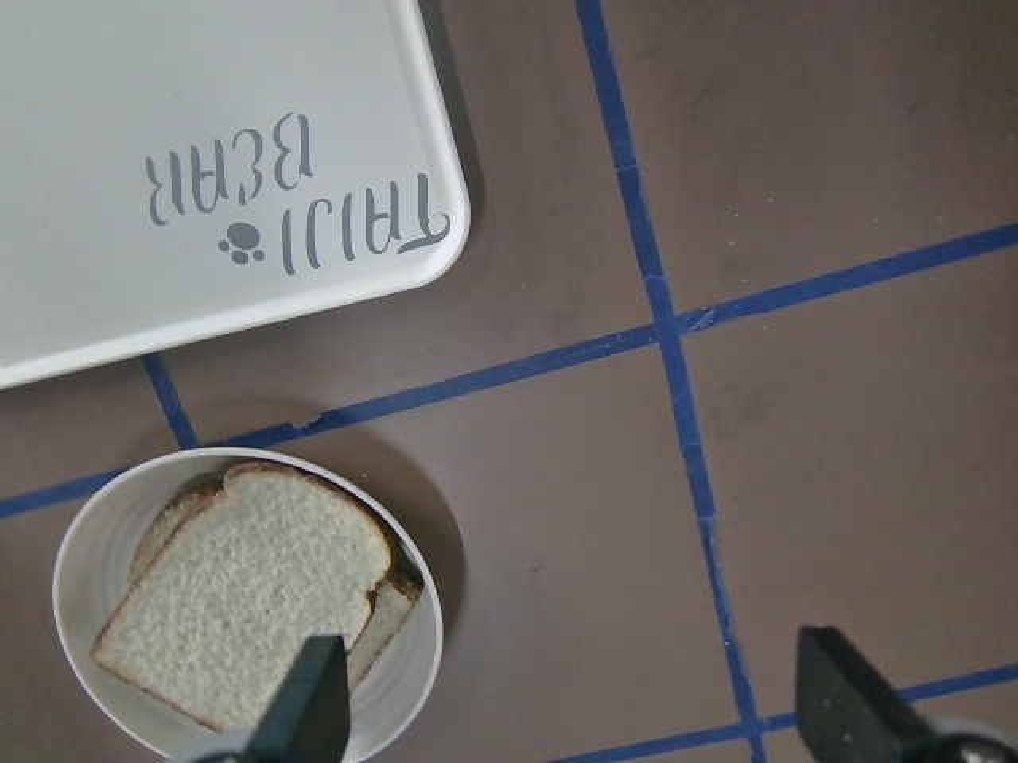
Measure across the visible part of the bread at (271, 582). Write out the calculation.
Physical size: about 13.6 cm
Edge pixels: (194, 719), (327, 485)
Size in pixels = sqrt((327 - 194)^2 + (719 - 485)^2) = 269 px
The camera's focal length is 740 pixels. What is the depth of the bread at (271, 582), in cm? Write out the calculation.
Depth = focal length * physical size / size in pixels = 740 * 13.6 / 269 = 37.4 cm
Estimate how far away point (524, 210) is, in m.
0.335
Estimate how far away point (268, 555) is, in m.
0.354
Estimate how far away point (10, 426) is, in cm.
37.5
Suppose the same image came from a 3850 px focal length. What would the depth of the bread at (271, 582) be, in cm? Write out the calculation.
Depth = focal length * physical size / size in pixels = 3850 * 13.6 / 269 = 194.6 cm
